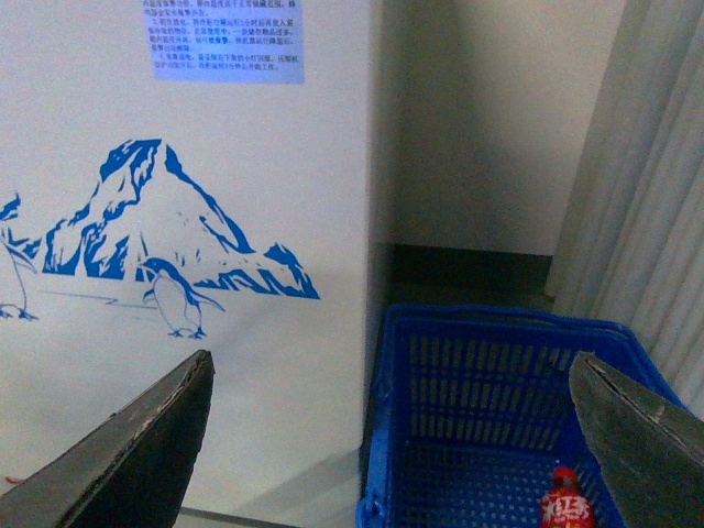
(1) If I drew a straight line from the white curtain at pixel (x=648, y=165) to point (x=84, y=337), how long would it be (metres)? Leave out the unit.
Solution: 0.708
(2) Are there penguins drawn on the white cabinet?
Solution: Yes, in blue.
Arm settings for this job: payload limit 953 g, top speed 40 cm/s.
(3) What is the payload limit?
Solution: The payload limit is 953 g.
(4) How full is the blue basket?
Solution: It looks nearly empty, with just one red and white item visible inside.
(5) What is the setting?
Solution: It is a dim indoor spot with a large white cabinet, a pale wall and a curtain.
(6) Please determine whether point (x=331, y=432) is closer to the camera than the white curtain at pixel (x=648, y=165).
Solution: yep
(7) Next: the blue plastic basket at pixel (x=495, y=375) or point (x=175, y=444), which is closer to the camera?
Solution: point (x=175, y=444)
